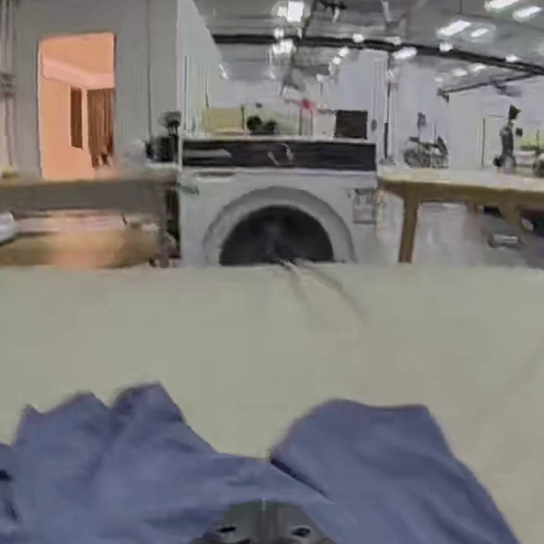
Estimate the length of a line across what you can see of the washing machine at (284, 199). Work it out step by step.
True size ≈ 58.0 cm
Endpoints: (179, 201), (377, 198)
Size in pixels = √((377 - 179)² + (201 - 198)²) = 198 px
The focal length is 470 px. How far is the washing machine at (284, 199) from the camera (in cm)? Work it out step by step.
Distance from the camera = focal length · true size / size in pixels = 470 · 58.0 / 198 = 137.7 cm
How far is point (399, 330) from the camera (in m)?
0.655
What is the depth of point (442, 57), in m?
7.101
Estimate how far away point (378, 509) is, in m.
0.310
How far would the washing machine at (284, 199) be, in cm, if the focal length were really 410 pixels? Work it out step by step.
Distance from the camera = focal length · true size / size in pixels = 410 · 58.0 / 198 = 120.1 cm
